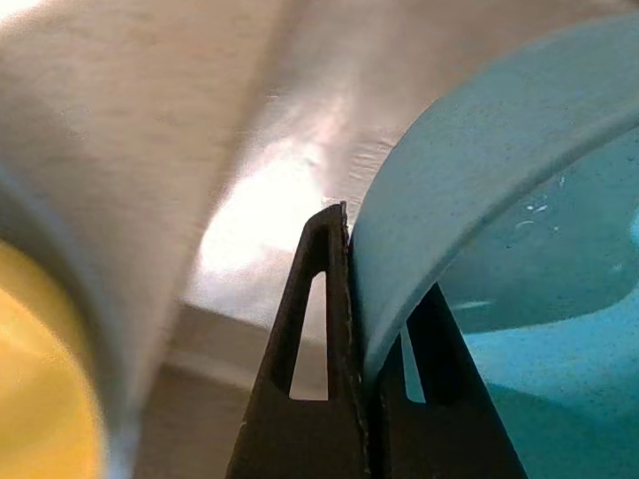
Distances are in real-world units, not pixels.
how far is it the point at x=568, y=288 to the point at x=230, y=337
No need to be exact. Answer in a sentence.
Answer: The vector from the point at x=568, y=288 to the point at x=230, y=337 has a length of 32 cm.
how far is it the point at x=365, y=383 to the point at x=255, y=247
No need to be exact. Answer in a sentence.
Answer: The vector from the point at x=365, y=383 to the point at x=255, y=247 has a length of 34 cm.
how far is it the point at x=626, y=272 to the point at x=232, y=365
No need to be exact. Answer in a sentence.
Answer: The vector from the point at x=626, y=272 to the point at x=232, y=365 has a length of 34 cm.
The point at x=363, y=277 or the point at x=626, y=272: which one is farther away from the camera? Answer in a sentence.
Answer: Comparing how far the point at x=363, y=277 and the point at x=626, y=272 are from the camera, the farther is the point at x=626, y=272.
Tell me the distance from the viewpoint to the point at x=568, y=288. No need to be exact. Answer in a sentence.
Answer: The camera sees the point at x=568, y=288 at a depth of 15 cm.
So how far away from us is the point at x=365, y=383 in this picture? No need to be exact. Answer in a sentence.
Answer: Seen from the camera, the point at x=365, y=383 lies at a depth of 9 cm.
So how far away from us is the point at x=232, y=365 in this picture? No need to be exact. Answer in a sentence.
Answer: The point at x=232, y=365 sits 44 cm from the camera.
